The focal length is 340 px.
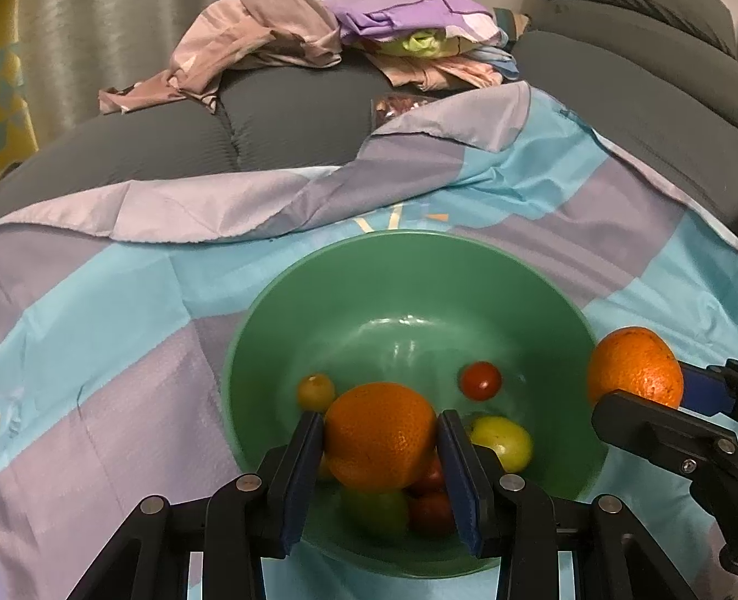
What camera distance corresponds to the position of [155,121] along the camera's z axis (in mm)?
352

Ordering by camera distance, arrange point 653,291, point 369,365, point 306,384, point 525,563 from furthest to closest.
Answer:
point 653,291
point 369,365
point 306,384
point 525,563

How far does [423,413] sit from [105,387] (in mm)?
243

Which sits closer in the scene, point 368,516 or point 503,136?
point 368,516

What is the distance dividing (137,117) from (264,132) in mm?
194

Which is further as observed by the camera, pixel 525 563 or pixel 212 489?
pixel 212 489

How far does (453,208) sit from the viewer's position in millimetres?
422

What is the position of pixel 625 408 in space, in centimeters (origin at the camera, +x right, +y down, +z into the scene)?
(7.8, 3.1, 7.7)

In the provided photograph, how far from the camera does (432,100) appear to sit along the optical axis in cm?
46.7

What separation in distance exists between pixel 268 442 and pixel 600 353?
0.525 ft

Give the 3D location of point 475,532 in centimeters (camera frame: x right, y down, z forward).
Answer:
(2.4, 5.3, 6.1)

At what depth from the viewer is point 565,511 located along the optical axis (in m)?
0.06

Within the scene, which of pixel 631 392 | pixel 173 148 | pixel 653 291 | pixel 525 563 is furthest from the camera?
pixel 173 148

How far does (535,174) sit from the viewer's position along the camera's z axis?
44.8cm

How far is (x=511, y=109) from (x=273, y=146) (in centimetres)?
37.0

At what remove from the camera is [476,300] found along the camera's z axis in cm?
24.0

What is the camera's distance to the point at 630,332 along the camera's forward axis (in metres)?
0.09

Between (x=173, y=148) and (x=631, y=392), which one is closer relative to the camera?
(x=631, y=392)

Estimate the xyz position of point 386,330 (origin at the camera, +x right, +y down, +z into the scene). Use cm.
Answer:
(1.3, 2.3, 25.1)

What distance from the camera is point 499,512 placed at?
0.07m

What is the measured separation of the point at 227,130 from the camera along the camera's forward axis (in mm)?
414

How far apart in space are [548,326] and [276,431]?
18.2 cm

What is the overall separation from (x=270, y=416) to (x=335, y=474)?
3.45 inches
